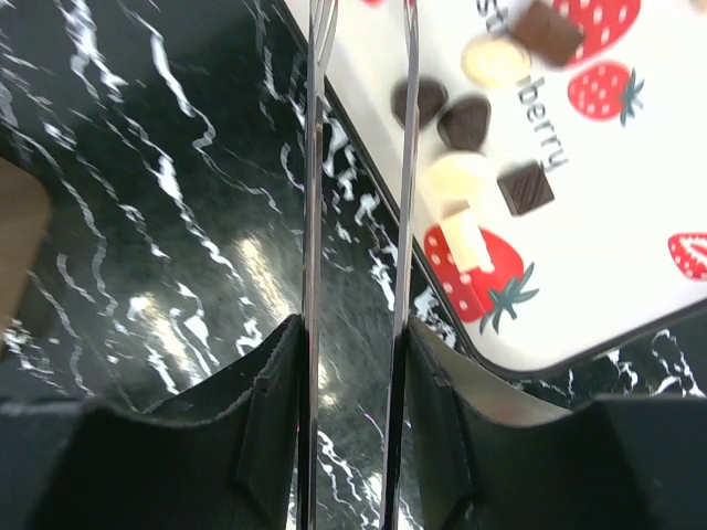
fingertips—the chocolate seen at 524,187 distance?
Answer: 0.166 metres
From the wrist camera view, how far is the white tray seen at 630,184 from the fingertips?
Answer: 0.217 metres
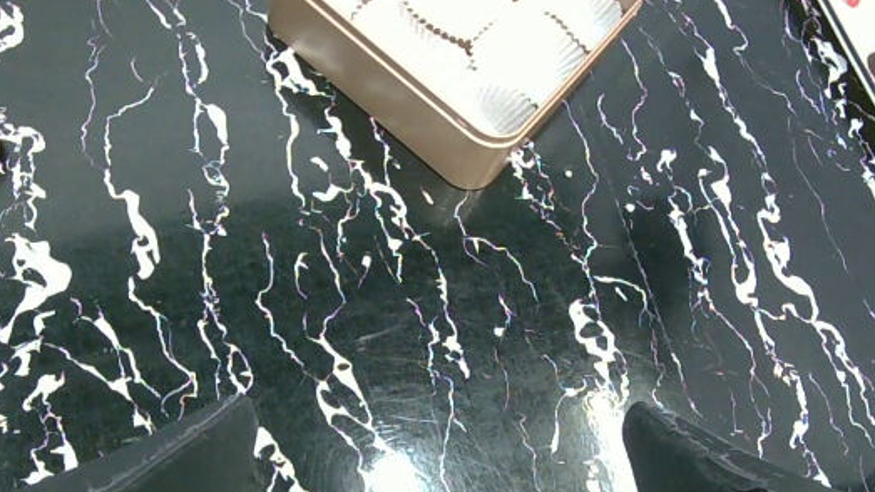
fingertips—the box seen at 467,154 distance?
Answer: 0.264 metres
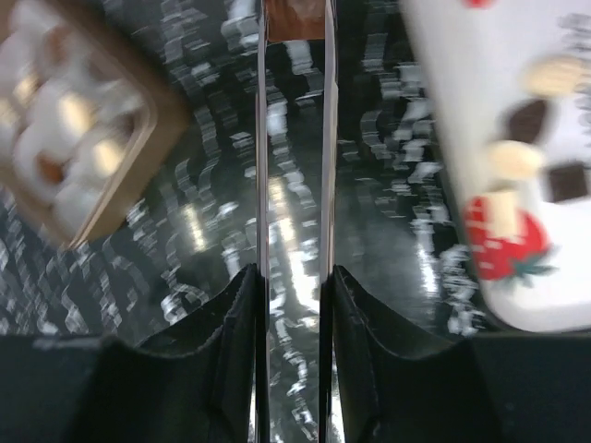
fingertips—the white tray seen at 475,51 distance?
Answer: 0.224 metres
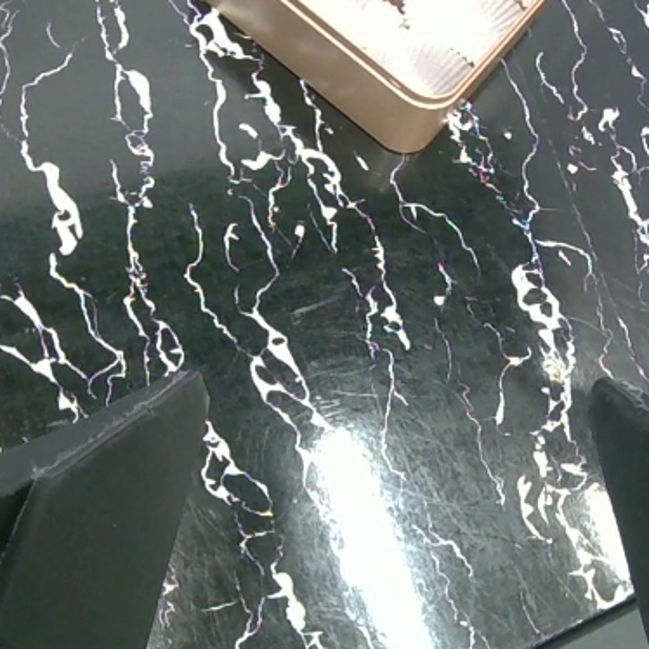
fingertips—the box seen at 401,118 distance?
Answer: 0.265 metres
